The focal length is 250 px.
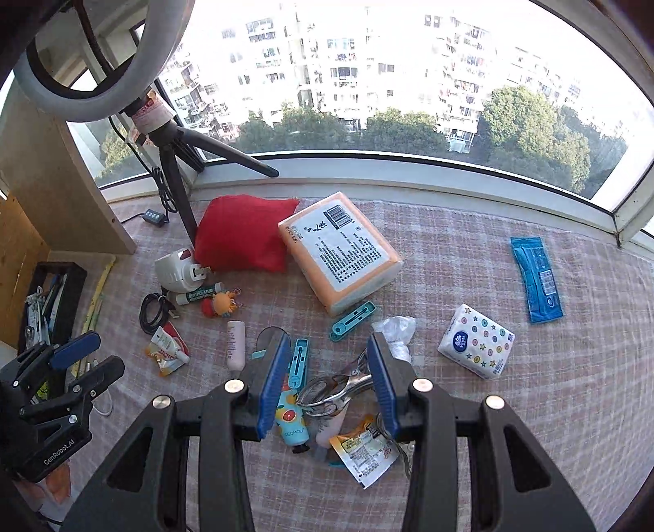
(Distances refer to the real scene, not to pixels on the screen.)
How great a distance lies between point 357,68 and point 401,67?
51 millimetres

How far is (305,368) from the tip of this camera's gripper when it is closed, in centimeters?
12.3

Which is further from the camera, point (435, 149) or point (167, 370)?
point (435, 149)

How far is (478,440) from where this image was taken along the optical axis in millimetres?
56

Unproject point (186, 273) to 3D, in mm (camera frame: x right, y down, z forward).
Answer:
(-165, 0, 262)

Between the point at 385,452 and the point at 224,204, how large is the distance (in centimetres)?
32.8

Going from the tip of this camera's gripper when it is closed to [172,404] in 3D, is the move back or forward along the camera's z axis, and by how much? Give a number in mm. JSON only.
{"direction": "back", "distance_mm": 68}

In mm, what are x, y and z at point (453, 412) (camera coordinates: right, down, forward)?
(38, 43, 61)

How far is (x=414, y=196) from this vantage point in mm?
323

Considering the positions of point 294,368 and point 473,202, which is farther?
point 473,202

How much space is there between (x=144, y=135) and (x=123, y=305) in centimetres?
26.6

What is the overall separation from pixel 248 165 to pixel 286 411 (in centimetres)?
29.4

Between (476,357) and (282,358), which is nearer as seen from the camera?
(282,358)

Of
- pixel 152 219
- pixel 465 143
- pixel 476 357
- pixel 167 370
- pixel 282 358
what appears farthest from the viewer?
pixel 152 219

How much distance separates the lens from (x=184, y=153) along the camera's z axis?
0.281 meters

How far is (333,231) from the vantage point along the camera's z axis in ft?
0.832

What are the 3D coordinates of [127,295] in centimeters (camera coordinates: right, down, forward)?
(-31.7, 3.5, 30.5)

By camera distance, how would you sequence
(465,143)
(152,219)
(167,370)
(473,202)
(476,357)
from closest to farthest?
(476,357)
(167,370)
(465,143)
(473,202)
(152,219)

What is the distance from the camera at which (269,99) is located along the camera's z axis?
26.9 cm

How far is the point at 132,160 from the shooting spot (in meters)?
0.361

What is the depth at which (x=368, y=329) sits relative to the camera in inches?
10.09

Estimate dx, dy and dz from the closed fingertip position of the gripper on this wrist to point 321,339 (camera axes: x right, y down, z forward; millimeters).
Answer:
(-8, 33, 128)

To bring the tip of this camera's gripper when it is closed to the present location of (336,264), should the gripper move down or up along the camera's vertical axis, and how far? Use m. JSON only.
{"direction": "up", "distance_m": 0.045}

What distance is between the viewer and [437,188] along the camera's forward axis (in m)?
0.317

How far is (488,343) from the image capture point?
0.679 feet

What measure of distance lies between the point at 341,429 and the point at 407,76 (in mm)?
393
